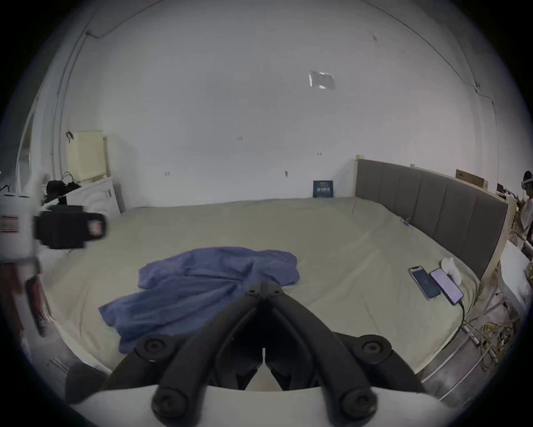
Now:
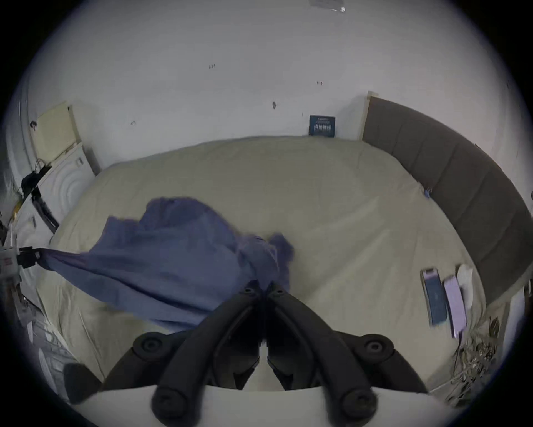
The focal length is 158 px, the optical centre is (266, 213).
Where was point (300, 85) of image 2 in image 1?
[305, 157]
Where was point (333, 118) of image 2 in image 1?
[331, 181]
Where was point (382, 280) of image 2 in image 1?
[379, 274]
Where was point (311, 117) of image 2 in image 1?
[314, 182]
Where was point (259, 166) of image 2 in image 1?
[282, 219]
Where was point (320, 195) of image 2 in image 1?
[329, 234]
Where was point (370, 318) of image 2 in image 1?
[378, 294]
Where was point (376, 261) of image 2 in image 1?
[373, 265]
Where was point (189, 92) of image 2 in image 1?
[219, 157]
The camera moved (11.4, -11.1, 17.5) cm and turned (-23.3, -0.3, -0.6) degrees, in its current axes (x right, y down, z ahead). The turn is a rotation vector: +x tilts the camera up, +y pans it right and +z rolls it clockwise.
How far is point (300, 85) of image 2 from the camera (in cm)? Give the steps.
Same point in image 1: (305, 157)
Lens distortion: too large to triangulate
Estimated depth ≈ 70.2 cm
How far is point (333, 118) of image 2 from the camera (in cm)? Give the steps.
Same point in image 1: (331, 181)
Lens distortion: too large to triangulate
Estimated depth ≈ 84.0 cm
